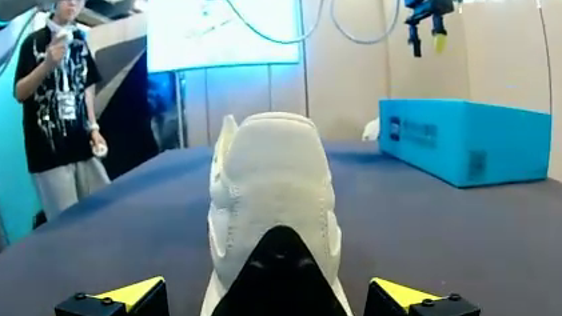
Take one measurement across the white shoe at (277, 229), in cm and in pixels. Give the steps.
Actual size ≈ 8.5 cm
Endpoints: (276, 307), (281, 113)
Size in the image = √((281 - 276)² + (307 - 113)²) = 194 px
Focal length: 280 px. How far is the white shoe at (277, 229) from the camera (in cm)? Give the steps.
Distance from the camera = focal length · actual size / size in the image = 280 · 8.5 / 194 = 12.3 cm
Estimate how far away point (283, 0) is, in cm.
162.4
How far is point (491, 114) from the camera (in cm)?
34.9
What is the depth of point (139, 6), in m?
3.685
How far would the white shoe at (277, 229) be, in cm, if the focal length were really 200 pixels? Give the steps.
Distance from the camera = focal length · actual size / size in the image = 200 · 8.5 / 194 = 8.8 cm
